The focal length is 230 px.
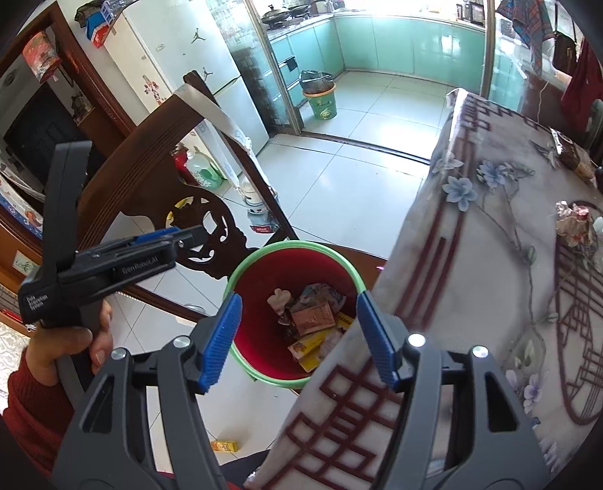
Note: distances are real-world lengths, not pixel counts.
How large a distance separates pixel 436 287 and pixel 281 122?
179.2cm

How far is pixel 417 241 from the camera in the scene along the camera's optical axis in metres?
0.267

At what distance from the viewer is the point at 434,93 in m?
1.606

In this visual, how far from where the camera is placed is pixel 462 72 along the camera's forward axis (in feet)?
4.617

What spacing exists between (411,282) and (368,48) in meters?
2.656

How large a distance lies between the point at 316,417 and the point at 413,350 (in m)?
0.204

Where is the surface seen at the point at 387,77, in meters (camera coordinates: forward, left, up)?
(1.926, -0.939, 1.708)

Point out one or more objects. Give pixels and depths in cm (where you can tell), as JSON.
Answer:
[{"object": "small yellow box", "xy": [224, 447]}, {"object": "flowered tablecloth", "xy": [490, 264], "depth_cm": 21.9}]

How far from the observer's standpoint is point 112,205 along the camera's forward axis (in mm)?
301

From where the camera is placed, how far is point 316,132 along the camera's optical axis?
1.646 m

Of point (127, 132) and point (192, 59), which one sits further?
point (127, 132)

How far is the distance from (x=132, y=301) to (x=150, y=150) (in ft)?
4.974

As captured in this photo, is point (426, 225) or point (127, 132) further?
point (127, 132)

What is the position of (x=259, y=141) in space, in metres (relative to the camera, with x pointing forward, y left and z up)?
(1.649, 0.314, 0.727)

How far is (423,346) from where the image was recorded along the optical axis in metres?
0.067

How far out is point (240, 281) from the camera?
0.404 m

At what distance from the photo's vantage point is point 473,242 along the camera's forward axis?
0.786 ft

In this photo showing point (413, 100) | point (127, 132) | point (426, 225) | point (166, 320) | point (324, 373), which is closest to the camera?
point (324, 373)
